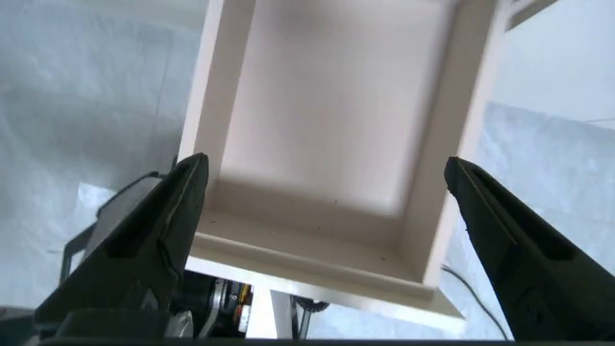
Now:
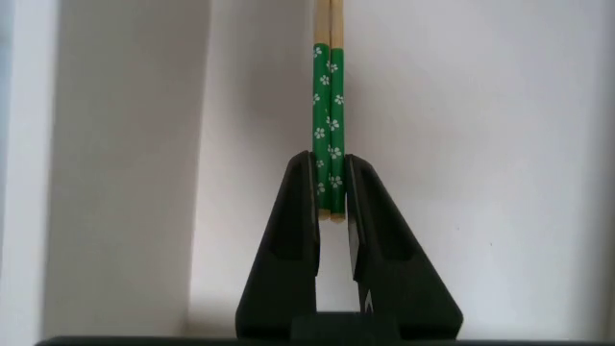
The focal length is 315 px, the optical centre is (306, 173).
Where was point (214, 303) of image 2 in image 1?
[234, 176]
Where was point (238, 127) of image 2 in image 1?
[256, 92]
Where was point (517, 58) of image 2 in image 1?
[389, 78]
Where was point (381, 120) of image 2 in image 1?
[324, 98]
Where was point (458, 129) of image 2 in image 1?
[359, 107]
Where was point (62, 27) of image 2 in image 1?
[213, 50]
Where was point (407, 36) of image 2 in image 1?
[342, 60]
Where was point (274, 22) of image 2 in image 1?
[280, 44]
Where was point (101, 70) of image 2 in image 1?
[217, 63]
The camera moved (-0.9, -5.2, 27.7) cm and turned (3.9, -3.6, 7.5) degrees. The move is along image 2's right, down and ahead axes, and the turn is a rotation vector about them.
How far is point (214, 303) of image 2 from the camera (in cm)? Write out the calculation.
In image 1: (234, 176)
Lens distortion: small
Without the rotation = (234, 176) rotated by (-3.9, 3.6, -7.5) degrees = (257, 205)
Shift in y = 205 - 303 = -98 px
Pixels from centre = 205 - 173 = 32 px
Depth = (focal length * move down - pixels from centre * move ahead) / shift = (315 * (-5.2) - 32 * 27.7) / (-98) = (-1638 - 886.4) / (-98) = -2524.4 / (-98) = 25.8 cm
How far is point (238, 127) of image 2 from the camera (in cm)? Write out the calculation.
In image 1: (256, 92)
Lens distortion: small
Without the rotation = (256, 92) rotated by (-3.9, 3.6, -7.5) degrees = (268, 121)
Shift in x = 268 - 238 = 30 px
Pixels from centre = 268 - 306 = -38 px
Depth = (focal length * move right - pixels from centre * move ahead) / shift = (315 * (-0.9) - (-38) * 27.7) / 30 = (-283.5 - (-1052.6)) / 30 = 769.1 / 30 = 25.6 cm
